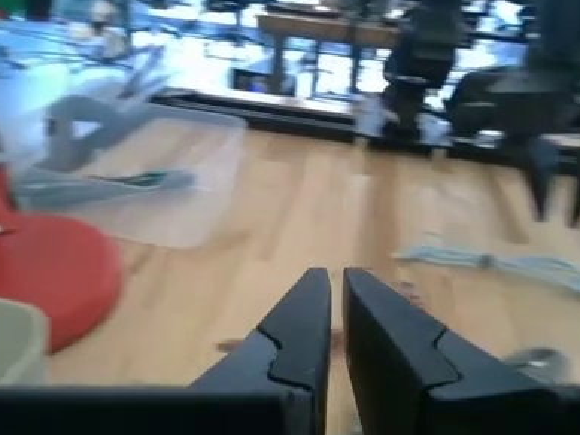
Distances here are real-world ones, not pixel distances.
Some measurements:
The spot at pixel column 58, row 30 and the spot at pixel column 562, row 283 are 4.72 metres apart.
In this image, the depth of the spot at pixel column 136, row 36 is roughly 3.92 metres.
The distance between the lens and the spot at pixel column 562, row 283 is 0.42 metres.
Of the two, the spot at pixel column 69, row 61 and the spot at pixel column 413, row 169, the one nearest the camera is the spot at pixel column 413, row 169.
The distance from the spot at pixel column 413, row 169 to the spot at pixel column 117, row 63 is 3.94 metres.
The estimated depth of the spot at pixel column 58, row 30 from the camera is 4.19 metres.
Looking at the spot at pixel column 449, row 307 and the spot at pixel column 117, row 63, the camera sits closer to the spot at pixel column 449, row 307.
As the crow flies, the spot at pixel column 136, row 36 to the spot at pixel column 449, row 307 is 4.10 metres.
